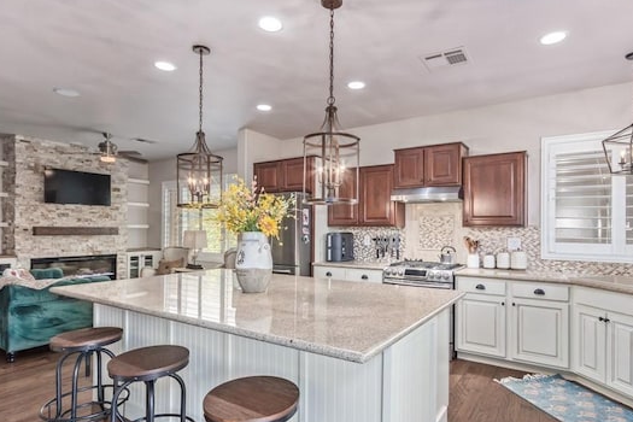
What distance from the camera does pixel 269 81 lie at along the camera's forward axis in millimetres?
3638

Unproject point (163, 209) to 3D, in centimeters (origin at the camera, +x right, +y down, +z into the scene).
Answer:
(-318, -2, 792)

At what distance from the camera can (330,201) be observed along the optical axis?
202 centimetres

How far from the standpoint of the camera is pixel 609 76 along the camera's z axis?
333cm

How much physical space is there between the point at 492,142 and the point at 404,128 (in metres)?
1.10

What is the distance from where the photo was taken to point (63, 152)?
652 centimetres

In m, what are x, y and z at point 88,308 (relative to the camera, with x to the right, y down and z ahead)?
(-2.56, 1.10, 4.26)

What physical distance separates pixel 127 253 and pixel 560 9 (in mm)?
7434

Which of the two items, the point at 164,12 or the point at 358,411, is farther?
the point at 164,12

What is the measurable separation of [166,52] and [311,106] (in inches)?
66.5

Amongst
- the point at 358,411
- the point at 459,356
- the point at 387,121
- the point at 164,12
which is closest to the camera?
the point at 358,411

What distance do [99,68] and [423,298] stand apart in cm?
335

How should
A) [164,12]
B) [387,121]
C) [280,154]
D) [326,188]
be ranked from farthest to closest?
[280,154], [387,121], [164,12], [326,188]

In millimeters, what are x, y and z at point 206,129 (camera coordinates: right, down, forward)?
(-1549, -1148, 5430)

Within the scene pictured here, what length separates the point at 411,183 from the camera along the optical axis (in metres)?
4.28

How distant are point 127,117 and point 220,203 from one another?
3305 millimetres

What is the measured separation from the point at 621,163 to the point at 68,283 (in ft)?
17.5

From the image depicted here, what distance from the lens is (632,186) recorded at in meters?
3.42

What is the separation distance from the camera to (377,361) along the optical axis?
61.2 inches

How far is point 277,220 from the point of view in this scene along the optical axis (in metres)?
2.42

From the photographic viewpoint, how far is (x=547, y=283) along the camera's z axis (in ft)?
10.7

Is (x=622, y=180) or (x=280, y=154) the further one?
(x=280, y=154)

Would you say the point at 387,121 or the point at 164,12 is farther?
the point at 387,121
